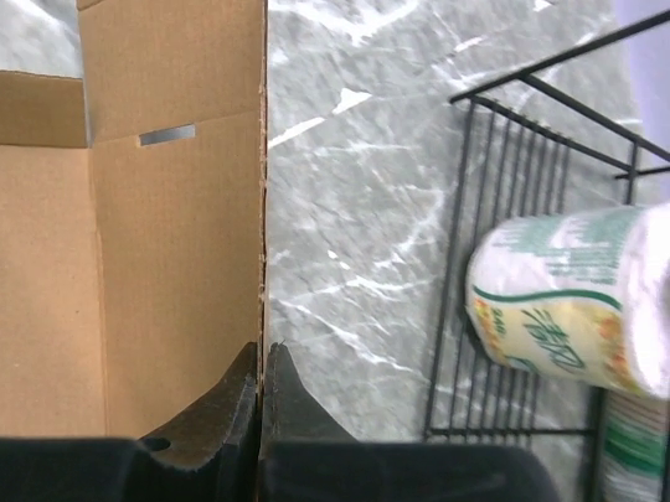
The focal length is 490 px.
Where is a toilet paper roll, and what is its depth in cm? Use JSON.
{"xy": [566, 290], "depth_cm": 24.8}
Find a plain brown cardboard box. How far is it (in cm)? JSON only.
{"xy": [70, 285], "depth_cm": 20.4}
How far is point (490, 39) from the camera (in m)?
0.331
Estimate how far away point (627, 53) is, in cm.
40.7
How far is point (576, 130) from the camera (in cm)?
37.9
